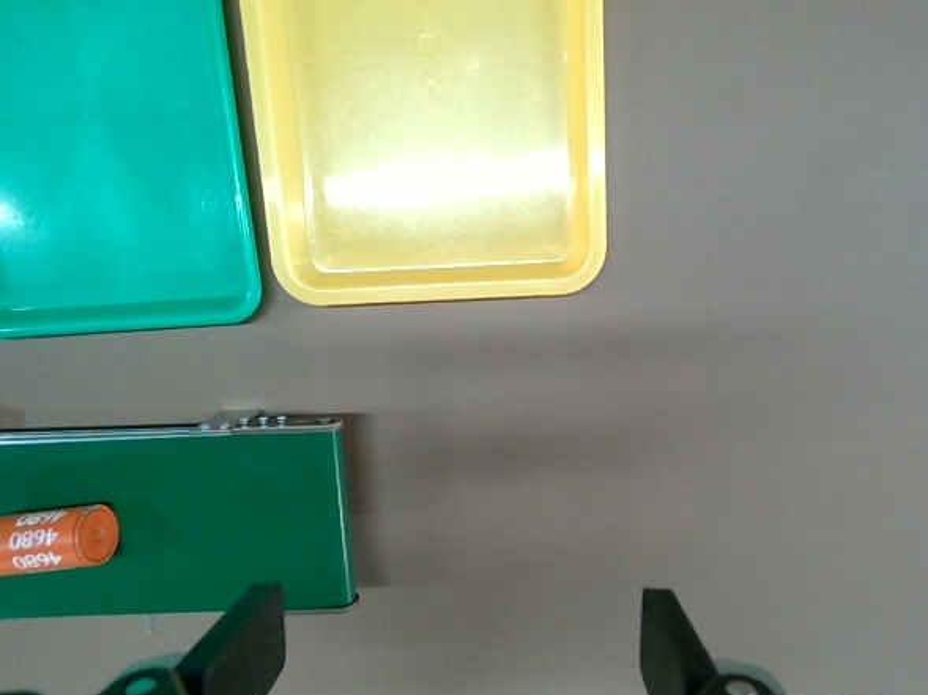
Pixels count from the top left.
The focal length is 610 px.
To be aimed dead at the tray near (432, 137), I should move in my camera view up.
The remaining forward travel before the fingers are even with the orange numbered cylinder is 0.277 metres.
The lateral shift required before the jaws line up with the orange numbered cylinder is 0.307 metres to the left.
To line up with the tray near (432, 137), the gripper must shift left.
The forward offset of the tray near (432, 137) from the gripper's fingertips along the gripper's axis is 0.351 metres.
